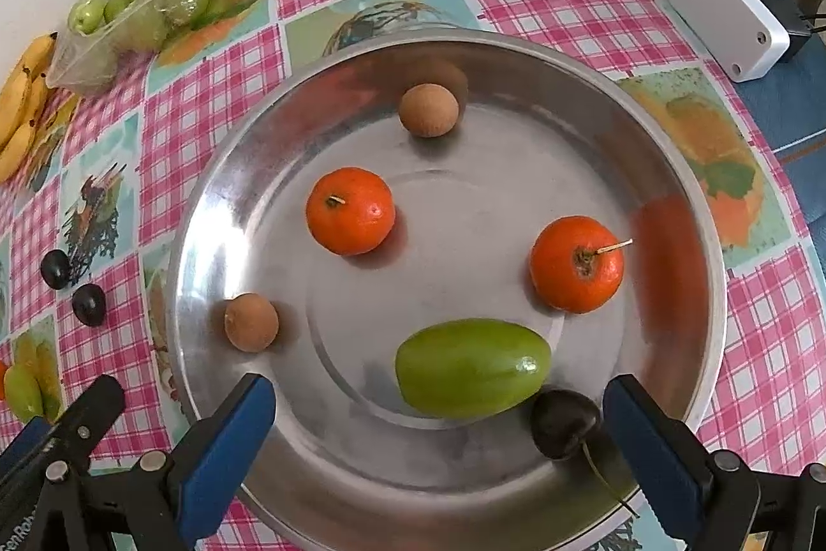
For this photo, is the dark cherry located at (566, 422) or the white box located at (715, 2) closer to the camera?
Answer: Should be the dark cherry.
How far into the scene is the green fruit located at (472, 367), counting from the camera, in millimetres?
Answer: Somewhere near 129 millimetres.
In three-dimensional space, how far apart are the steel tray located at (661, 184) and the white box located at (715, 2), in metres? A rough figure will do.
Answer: The distance is about 0.15 metres.
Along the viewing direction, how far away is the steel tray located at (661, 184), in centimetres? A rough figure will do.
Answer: The depth is 14 centimetres.
